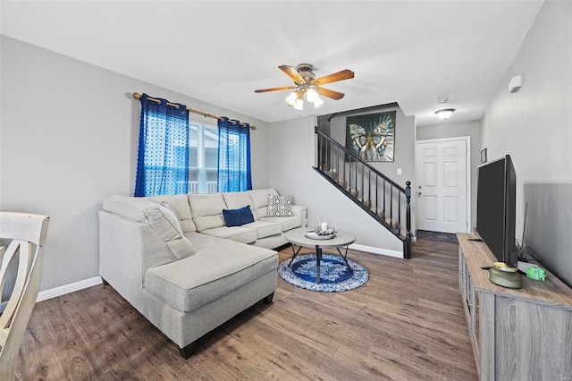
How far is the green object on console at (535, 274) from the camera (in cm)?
127.9
